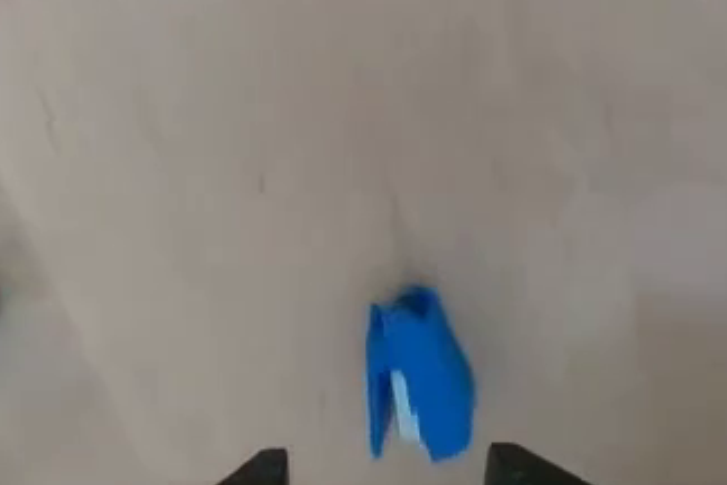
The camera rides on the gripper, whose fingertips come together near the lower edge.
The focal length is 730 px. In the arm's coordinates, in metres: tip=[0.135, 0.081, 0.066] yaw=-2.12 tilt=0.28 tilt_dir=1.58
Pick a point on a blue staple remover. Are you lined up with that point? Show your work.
Blue staple remover: at (413, 380)
Where the gripper would land: (431, 297)
Gap right in the image ≈ -0.003 m
Gap up in the image ≈ -0.017 m
Image right, in the arm's axes = (cos(yaw), sin(yaw)) = (cos(-2.12), sin(-2.12)) = (-0.522, -0.853)
Image up, in the arm's axes = (-sin(yaw), cos(yaw)) = (0.853, -0.522)
Move = gap right * image right + gap up * image up = -0.003 * (-0.522, -0.853) + (-0.017) * (0.853, -0.522) = (-0.013, 0.011) m
Target = tip + move = (0.135, 0.081) + (-0.013, 0.011) = (0.122, 0.092) m
Distance to move = sqrt((-0.013)^2 + 0.011^2) = 0.017 m
Lined up (within 0.02 m)? 0.017 < 0.02, so yes
